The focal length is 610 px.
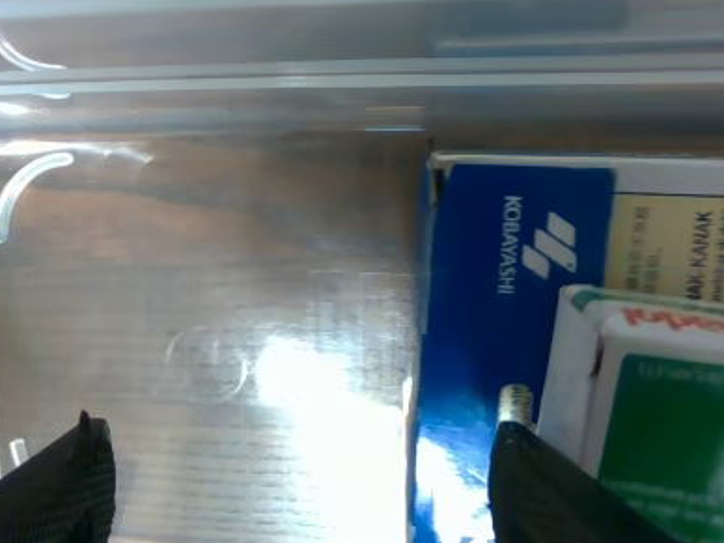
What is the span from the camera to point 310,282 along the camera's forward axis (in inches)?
5.56

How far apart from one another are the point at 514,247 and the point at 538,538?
0.047m

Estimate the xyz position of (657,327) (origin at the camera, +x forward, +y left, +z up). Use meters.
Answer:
(0.093, -0.043, -0.008)

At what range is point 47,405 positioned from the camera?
0.505ft

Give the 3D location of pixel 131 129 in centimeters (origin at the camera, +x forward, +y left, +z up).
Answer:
(13.7, 5.4, 3.4)

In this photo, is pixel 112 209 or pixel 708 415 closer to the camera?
pixel 708 415

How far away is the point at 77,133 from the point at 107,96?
12 mm

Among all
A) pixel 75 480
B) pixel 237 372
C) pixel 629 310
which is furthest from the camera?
pixel 237 372

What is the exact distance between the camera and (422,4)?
0.416 ft

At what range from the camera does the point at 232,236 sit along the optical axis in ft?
0.461

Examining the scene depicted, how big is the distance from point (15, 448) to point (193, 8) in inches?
4.90

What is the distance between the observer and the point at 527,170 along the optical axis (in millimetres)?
105

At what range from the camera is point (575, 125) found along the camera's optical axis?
0.130 m

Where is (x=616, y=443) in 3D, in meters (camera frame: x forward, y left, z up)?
(0.094, -0.037, -0.025)

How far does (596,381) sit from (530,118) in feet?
0.199

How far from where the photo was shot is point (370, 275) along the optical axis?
140 mm

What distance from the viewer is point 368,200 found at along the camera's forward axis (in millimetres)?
136

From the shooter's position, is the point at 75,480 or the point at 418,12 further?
the point at 418,12

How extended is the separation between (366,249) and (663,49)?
0.237 feet

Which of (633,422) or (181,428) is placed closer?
(633,422)

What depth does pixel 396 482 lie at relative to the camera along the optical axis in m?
0.150

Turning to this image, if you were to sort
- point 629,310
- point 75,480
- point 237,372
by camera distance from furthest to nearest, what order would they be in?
point 237,372, point 629,310, point 75,480
